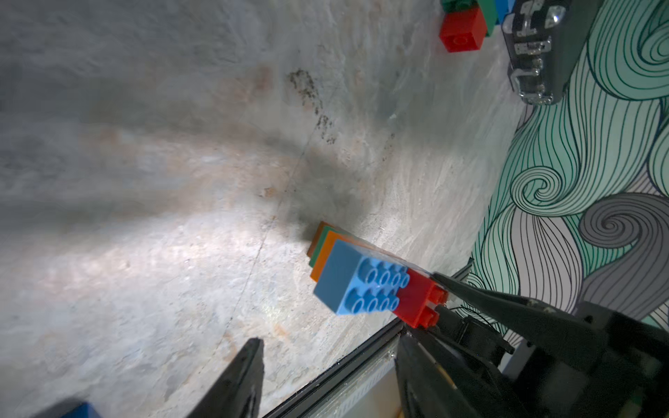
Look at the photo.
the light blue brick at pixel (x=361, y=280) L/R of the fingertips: right
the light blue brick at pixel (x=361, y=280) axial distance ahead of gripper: 0.03 meters
